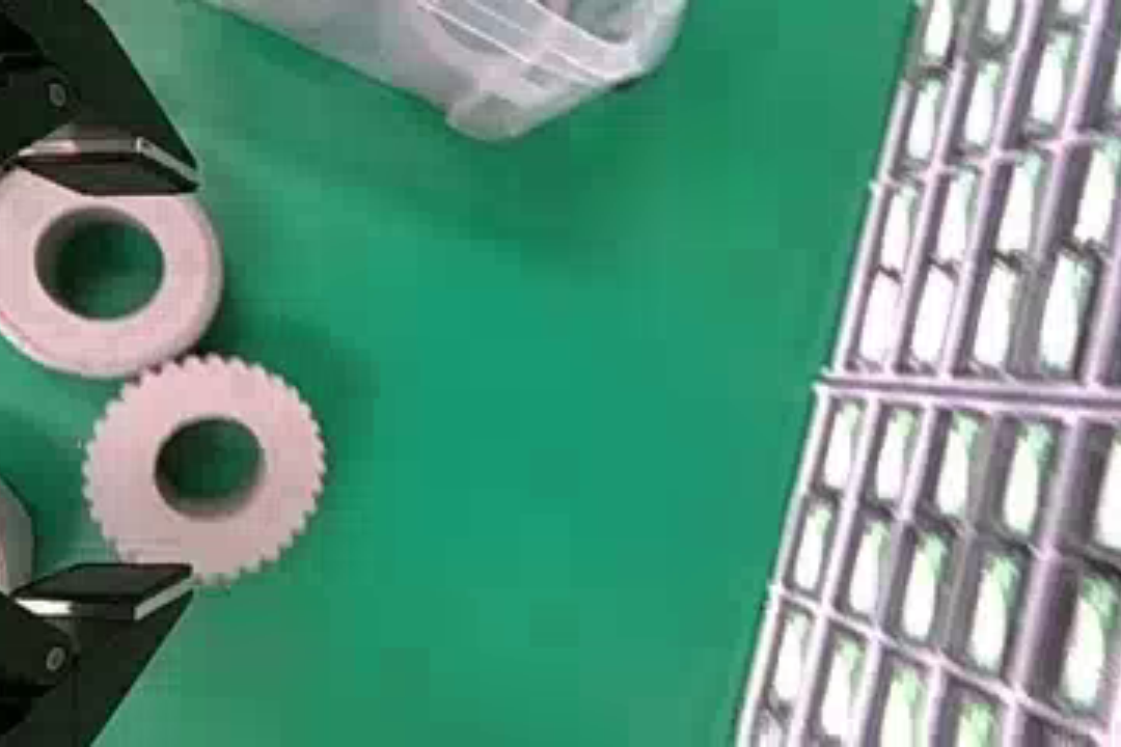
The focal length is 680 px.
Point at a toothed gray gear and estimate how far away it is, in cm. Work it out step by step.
Position in the image: (197, 390)
Edges: (95, 434), (316, 498)
Size in pixels = √((316 - 95)² + (498 - 434)²) = 230 px
Physical size ≈ 10.1 cm
Distance from the camera = focal length × physical size / size in pixels = 680 × 10.1 / 230 = 29.9 cm
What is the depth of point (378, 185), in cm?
38.6
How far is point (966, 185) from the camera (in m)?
0.465
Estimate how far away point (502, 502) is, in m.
0.429
